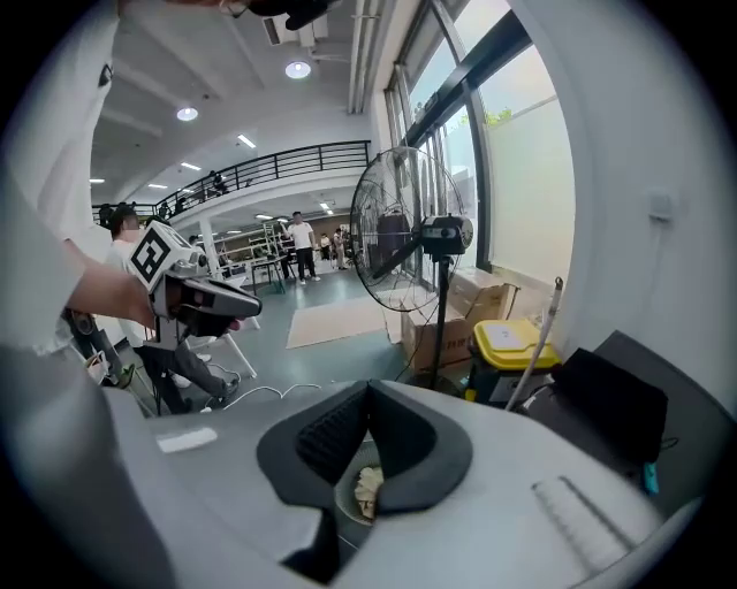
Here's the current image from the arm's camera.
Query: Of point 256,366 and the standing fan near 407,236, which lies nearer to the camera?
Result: The standing fan near 407,236.
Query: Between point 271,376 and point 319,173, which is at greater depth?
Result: Point 319,173.
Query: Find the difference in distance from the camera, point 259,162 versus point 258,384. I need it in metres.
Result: 2.08 metres.
